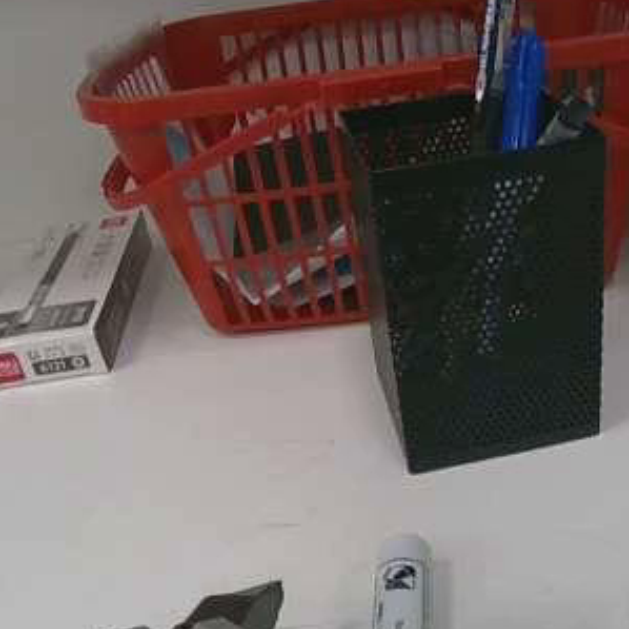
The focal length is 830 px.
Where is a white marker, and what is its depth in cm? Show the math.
Position in the image: (396, 602)
Edge pixels: (374, 602), (433, 606)
Span in pixels = √((433 - 374)² + (606 - 602)²) = 59 px
Actual span ≈ 1.7 cm
Depth = focal length · actual span / span in pixels = 830 · 1.7 / 59 = 23.9 cm
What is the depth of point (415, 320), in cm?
25.5
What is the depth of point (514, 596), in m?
0.242
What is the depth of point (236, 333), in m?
0.390
